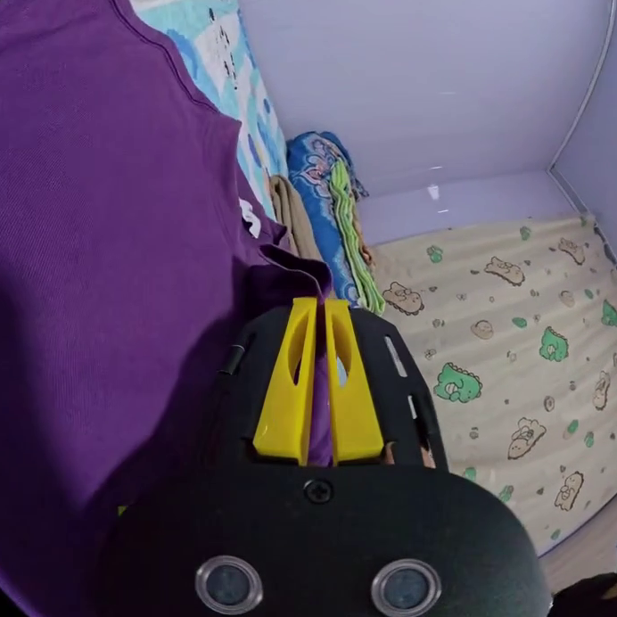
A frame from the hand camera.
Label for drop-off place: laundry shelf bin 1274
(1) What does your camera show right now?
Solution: A gripper with yellow fingertips is holding the edge of a purple garment, with other folded fabrics and a cream dinosaur-print cloth beside a pale wall.
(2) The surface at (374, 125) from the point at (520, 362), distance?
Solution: Around 54.0 inches, point to point.
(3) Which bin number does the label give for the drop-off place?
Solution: Bin 1274
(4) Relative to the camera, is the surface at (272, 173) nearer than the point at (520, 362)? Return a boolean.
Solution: true
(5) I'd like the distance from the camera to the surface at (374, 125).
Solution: The surface at (374, 125) sits about 39.1 inches away.
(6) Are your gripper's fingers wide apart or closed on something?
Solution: They are closed on a piece of purple fabric.
